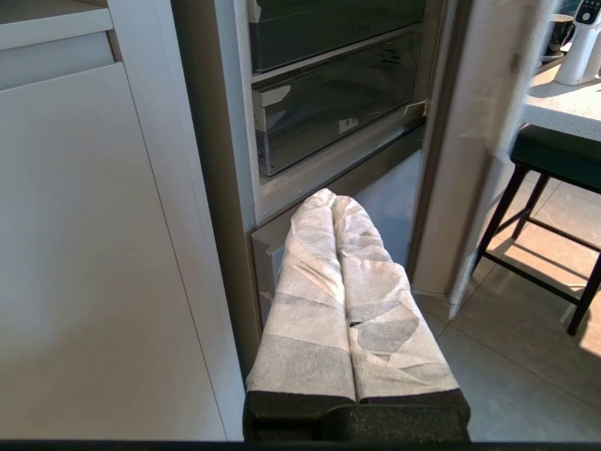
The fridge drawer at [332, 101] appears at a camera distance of 70.3 centimetres.
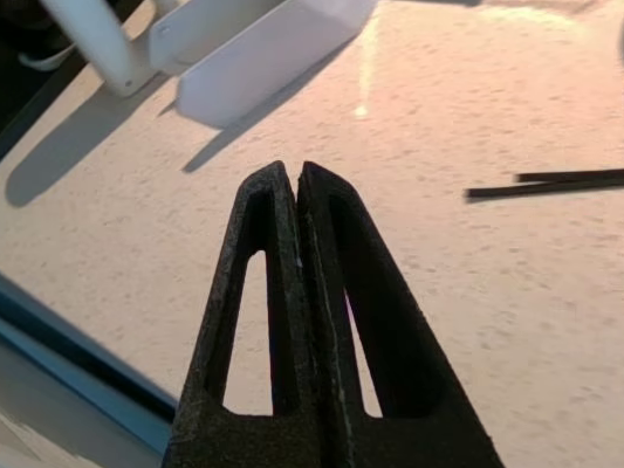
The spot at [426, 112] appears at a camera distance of 47.6 centimetres.
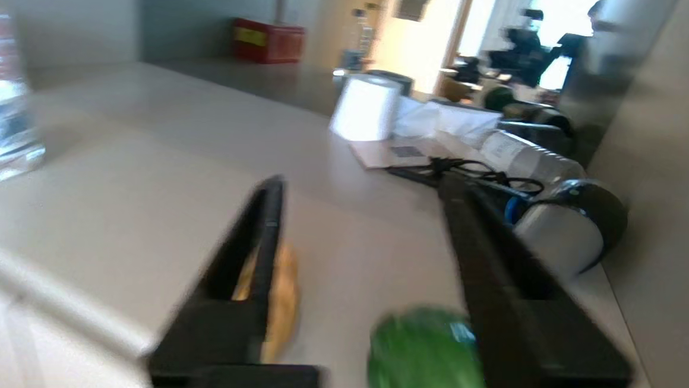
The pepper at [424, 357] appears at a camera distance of 18.1 centimetres.
